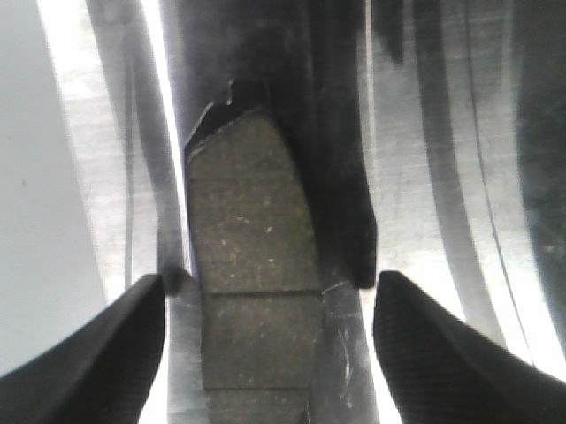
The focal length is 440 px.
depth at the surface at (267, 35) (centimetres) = 11
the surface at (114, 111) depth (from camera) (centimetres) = 12
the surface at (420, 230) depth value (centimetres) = 13
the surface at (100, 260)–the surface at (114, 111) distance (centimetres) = 4
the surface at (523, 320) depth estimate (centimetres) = 14
